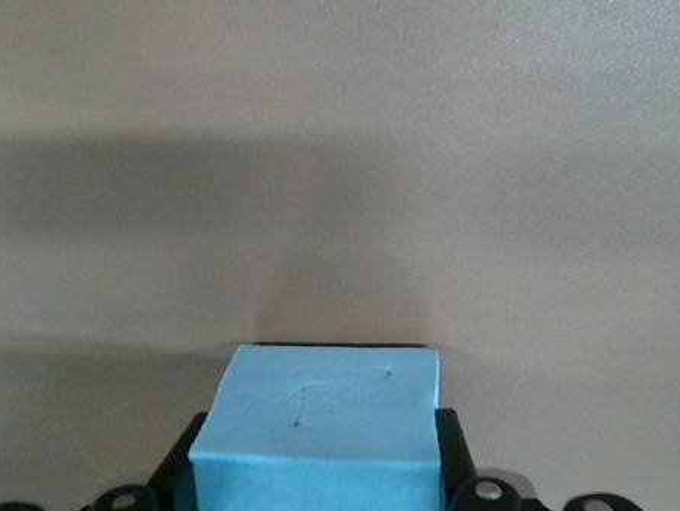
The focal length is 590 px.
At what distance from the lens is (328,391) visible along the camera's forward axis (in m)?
0.152

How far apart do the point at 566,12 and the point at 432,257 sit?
79 millimetres

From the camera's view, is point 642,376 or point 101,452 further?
point 101,452

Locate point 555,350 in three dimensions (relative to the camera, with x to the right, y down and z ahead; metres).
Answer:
(0.068, 0.030, 0.184)

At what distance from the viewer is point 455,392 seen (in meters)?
0.191

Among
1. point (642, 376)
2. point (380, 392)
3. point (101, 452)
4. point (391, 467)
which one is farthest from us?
point (101, 452)

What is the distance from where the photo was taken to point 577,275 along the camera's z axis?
0.177m

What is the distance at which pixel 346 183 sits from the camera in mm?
176

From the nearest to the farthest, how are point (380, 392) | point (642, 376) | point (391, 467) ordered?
point (391, 467) < point (380, 392) < point (642, 376)

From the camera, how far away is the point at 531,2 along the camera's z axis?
0.516 ft

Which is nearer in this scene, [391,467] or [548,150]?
[391,467]

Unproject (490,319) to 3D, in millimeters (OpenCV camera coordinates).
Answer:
(47, 20, 183)

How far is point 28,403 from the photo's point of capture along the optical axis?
207mm

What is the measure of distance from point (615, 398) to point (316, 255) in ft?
0.346

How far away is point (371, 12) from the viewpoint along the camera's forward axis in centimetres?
16.2

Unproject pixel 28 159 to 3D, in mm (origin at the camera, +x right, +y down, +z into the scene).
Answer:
(-96, -30, 184)

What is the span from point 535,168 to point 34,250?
158mm

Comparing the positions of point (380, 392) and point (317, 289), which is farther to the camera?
point (317, 289)

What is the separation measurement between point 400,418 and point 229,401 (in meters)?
0.042

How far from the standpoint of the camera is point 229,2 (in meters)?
0.165

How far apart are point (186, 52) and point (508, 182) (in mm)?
101

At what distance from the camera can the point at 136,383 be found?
7.91 inches

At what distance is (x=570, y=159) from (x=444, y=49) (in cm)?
4.9
